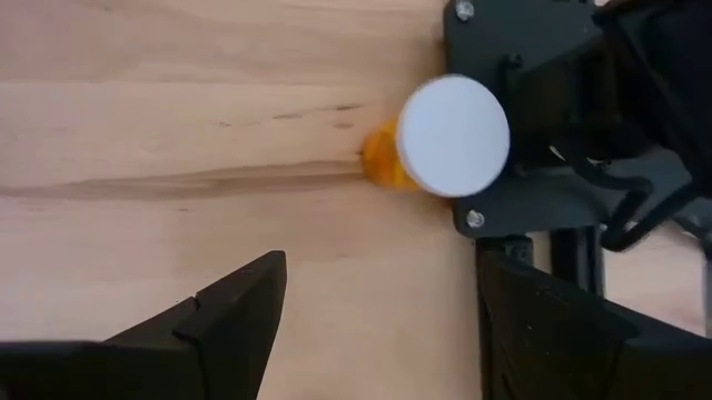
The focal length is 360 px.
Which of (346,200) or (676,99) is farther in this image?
(346,200)

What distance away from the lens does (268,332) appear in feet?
0.299

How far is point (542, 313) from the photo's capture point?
0.254ft

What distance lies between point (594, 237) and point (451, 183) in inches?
5.06

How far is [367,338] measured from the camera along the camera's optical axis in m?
0.196

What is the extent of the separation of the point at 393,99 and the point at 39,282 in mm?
189

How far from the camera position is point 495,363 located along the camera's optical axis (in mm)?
202

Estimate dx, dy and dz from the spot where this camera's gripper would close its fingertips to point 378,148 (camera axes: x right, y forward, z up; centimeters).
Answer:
(0.2, 6.6, 4.4)

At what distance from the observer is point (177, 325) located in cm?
6.2

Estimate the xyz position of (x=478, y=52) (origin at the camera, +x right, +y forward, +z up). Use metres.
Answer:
(0.064, 0.184, 0.077)

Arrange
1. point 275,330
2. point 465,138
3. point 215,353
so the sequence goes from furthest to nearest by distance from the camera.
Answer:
1. point 465,138
2. point 275,330
3. point 215,353

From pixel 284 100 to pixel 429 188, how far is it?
0.092 m

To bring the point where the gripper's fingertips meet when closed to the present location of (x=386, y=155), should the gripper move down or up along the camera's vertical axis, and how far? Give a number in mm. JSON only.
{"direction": "up", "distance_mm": 40}

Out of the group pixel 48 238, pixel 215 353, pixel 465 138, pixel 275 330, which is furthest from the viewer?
pixel 48 238

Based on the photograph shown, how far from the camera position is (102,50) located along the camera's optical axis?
0.530 feet

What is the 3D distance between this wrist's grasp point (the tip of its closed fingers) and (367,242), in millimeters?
86

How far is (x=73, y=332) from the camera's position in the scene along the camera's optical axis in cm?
16.1

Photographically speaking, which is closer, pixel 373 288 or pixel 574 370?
pixel 574 370

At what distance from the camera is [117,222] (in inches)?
6.48

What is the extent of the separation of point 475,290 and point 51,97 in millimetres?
234

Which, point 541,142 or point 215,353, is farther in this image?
point 541,142

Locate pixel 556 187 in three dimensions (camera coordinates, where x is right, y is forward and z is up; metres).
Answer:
(0.112, 0.197, 0.008)

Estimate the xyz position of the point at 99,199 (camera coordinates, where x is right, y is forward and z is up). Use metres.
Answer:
(-0.116, 0.163, 0.001)

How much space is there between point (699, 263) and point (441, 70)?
23.4cm

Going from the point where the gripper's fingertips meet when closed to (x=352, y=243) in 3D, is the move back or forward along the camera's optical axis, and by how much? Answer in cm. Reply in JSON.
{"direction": "forward", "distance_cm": 8.4}

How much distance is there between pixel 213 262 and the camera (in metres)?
0.175

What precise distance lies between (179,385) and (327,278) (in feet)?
0.451
